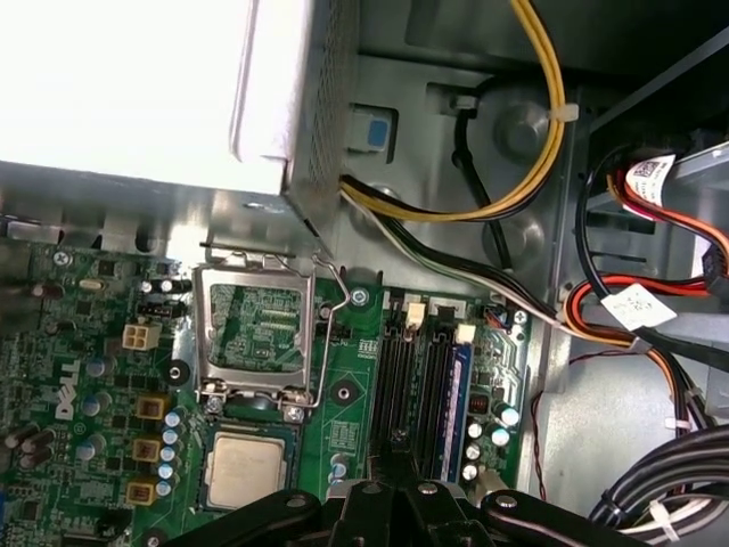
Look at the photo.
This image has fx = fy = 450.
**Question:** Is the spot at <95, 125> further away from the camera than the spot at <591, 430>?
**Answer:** no

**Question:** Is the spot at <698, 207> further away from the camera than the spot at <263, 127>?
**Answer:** yes

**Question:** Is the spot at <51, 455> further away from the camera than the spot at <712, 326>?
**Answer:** yes

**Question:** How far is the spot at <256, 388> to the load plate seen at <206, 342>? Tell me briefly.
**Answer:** Estimated: 1.1 inches.

